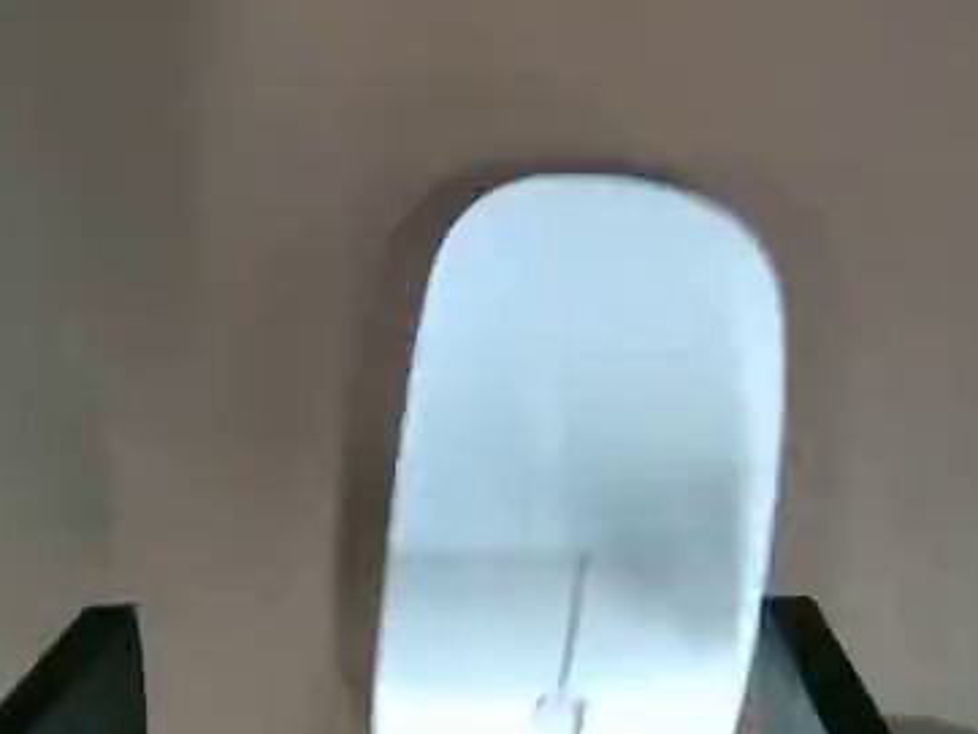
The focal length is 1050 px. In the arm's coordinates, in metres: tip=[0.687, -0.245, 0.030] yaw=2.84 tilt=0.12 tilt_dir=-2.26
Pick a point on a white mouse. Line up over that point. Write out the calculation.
White mouse: at (597, 388)
Going straight down, the gripper lands at: (461, 594)
Offset right in the image ~ 0.022 m
Offset up in the image ~ 0.031 m
Image right, in the arm's axes = (cos(yaw), sin(yaw)) = (cos(2.84), sin(2.84)) = (-0.955, 0.297)
Image up, in the arm's axes = (-sin(yaw), cos(yaw)) = (-0.297, -0.955)
Move = offset right * image right + offset up * image up = 0.022 * (-0.955, 0.297) + 0.031 * (-0.297, -0.955) = (-0.030, -0.023) m
New position = tip + move = (0.687, -0.245) + (-0.030, -0.023) = (0.657, -0.268) m
Length of the move = sqrt((-0.030)**2 + (-0.023)**2) = 0.038 m
Lined up to begin with (within 0.02 m)? 0.038 >= 0.02, so no
